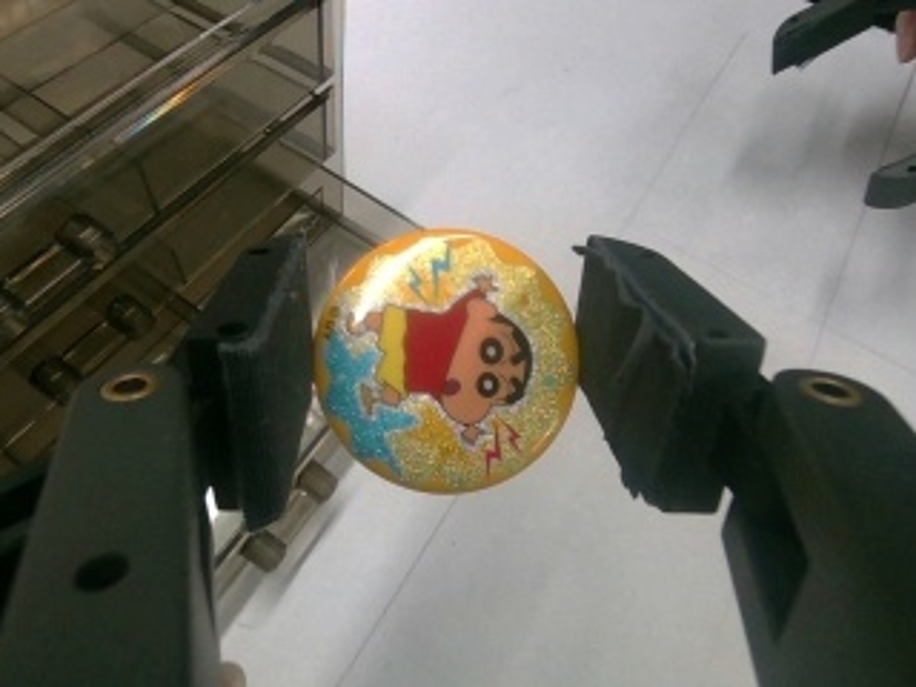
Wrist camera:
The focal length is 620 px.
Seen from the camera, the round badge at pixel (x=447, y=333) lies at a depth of 9.3 cm.
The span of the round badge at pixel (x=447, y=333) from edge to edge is 4.0 cm.
